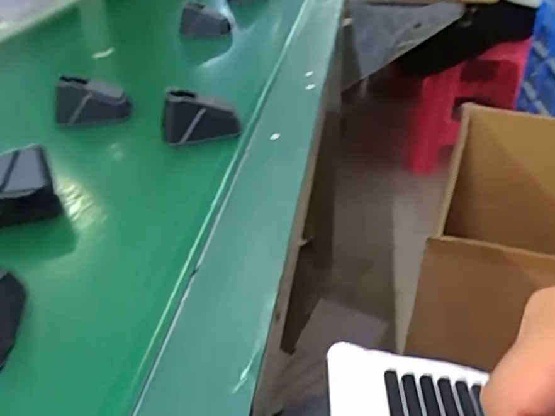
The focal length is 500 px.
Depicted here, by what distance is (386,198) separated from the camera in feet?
4.809

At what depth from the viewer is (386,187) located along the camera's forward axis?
1462 millimetres

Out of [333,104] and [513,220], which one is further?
[333,104]

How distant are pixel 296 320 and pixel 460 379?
1.031 meters

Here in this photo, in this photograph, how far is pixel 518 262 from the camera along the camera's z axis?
0.552 m

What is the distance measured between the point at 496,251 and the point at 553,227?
31.4 centimetres

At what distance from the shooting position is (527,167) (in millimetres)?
750

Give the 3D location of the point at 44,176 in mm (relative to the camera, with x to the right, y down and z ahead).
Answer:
(-163, -22, 353)

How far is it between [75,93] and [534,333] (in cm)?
44.2

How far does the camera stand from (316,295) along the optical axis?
1238mm

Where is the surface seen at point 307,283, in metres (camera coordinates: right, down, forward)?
(0.073, 0.183, 1.220)

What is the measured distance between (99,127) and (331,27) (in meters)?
0.402

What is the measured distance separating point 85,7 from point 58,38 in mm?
88

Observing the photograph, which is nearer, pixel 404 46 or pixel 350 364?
pixel 350 364

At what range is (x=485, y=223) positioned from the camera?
808 millimetres

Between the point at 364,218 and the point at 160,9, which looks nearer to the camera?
the point at 160,9

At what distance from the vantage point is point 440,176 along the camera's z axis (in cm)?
154.1

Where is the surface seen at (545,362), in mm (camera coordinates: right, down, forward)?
(87, 50, 163)

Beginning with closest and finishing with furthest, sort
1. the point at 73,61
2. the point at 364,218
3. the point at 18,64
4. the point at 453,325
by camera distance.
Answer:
the point at 453,325, the point at 18,64, the point at 73,61, the point at 364,218

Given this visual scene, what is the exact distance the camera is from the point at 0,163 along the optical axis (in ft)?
1.146

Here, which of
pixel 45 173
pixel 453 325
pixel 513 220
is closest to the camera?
pixel 45 173

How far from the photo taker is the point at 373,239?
58.85 inches

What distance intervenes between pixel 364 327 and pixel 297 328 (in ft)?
0.579
